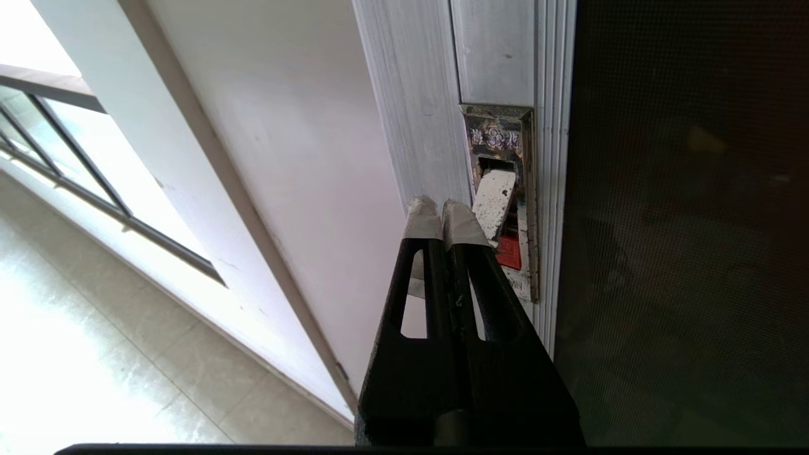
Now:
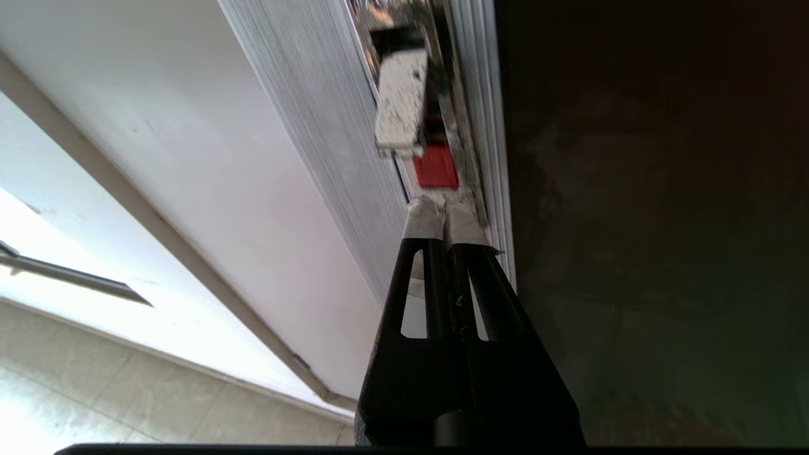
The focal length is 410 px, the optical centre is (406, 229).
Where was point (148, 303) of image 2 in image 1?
[223, 283]
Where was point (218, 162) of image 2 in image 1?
[318, 178]
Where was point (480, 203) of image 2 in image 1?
[535, 284]
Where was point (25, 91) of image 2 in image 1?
[184, 92]
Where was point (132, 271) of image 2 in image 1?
[219, 252]
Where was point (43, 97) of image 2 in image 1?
[195, 98]
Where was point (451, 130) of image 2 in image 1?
[522, 230]
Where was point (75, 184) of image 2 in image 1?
[197, 170]
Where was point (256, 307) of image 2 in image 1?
[314, 310]
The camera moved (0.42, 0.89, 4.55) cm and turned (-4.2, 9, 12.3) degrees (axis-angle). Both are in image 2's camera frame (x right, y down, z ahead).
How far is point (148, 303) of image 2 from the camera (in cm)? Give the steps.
Same point in image 1: (223, 283)
Lens distortion: small
Corrected for the turn = (223, 283) rotated by (4.2, -9, -12.3) degrees = (157, 304)
Disparity in x = 157 - 148 = 9 px, too small to triangulate
Depth ≈ 129.3 cm
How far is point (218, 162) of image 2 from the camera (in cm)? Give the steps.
Same point in image 1: (318, 178)
Lens distortion: small
Corrected for the turn = (318, 178) rotated by (4.2, -9, -12.3) degrees = (234, 172)
Disparity in x = 234 - 218 = 16 px
Pixels from centre = 234 - 406 = -172 px
Depth = (focal length · move right - pixels from centre · move ahead) / disparity = (410 · 0.42 - (-172) · 4.55) / 16 = (172.2 - (-782.6)) / 16 = 954.8 / 16 = 59.7 cm
